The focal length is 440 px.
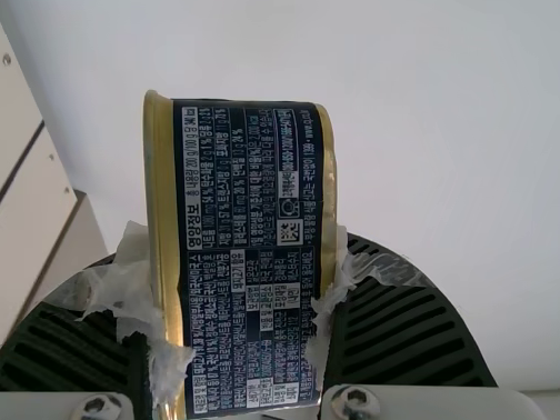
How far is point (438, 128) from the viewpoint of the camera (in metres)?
0.639

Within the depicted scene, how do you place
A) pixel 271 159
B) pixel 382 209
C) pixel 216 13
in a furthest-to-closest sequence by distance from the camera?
pixel 382 209 → pixel 216 13 → pixel 271 159

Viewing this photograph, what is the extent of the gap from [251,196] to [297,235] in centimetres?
1.5

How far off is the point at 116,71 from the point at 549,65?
1.922ft

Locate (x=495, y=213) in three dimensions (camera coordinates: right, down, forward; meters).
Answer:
(0.380, 0.007, 0.768)

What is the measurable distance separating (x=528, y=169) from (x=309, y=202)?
68.9 centimetres

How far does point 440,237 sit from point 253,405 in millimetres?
796

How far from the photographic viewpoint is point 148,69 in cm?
62.9

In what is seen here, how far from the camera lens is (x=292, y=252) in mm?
105

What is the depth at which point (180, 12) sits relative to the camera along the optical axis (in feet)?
1.770

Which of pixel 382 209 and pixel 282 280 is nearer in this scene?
pixel 282 280

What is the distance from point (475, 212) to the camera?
2.531ft

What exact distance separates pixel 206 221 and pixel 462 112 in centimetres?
59.6

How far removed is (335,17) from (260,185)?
481 millimetres

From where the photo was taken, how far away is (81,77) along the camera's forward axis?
669 millimetres

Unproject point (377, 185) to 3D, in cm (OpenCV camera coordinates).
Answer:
(16.8, -4.3, 75.4)

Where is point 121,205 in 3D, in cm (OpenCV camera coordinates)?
(-34.6, -1.1, 94.1)

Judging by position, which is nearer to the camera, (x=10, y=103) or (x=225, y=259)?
(x=225, y=259)

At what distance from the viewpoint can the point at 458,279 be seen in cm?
96.3

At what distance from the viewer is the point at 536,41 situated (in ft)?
1.689

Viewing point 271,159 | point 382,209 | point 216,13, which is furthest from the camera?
point 382,209

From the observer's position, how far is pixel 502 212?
2.501 feet
